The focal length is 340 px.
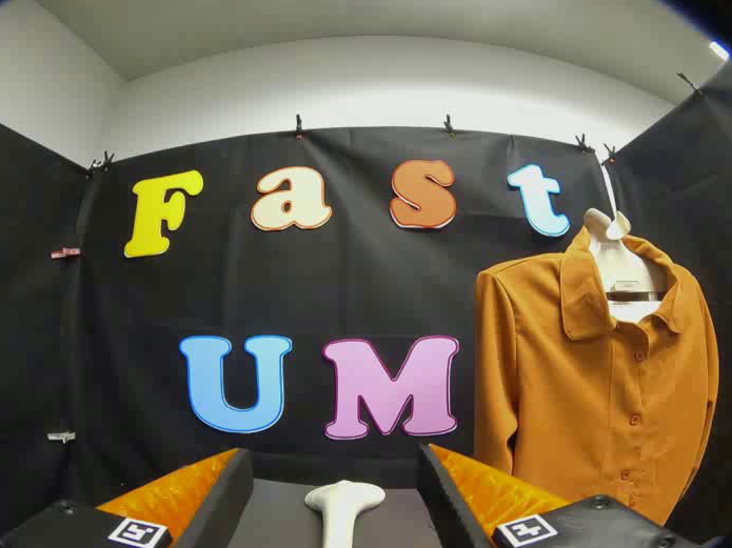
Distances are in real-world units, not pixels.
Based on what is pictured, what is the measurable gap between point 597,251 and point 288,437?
0.85m

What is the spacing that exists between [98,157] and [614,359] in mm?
1714

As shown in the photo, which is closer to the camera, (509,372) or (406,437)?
(509,372)

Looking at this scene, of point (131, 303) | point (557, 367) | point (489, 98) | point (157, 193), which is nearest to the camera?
point (557, 367)

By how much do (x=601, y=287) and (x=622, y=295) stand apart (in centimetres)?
7.4

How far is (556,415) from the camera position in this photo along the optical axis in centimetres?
33.2

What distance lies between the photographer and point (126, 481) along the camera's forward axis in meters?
0.73

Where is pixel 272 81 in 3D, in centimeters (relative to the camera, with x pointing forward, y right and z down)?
(117.8, -35.9, -92.9)

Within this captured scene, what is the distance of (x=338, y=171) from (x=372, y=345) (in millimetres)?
601

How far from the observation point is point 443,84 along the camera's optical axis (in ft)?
3.91

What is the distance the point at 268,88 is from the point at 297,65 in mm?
212

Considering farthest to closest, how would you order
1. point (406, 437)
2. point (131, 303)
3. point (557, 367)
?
point (131, 303), point (406, 437), point (557, 367)

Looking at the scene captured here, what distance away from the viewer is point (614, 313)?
36.1 cm

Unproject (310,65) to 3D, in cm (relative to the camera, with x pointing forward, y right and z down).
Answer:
(121.2, -21.1, -104.1)

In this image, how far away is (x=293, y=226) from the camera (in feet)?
3.17

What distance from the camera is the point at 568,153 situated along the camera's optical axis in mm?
1089

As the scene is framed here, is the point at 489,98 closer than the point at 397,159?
No

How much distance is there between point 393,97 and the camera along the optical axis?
115.1 centimetres

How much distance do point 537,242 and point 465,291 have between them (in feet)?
1.04

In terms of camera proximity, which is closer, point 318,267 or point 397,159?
point 318,267

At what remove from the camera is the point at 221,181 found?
3.279ft

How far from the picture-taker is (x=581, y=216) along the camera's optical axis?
1.01 m

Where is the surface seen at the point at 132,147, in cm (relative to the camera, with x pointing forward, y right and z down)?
(108.3, -92.8, -62.9)
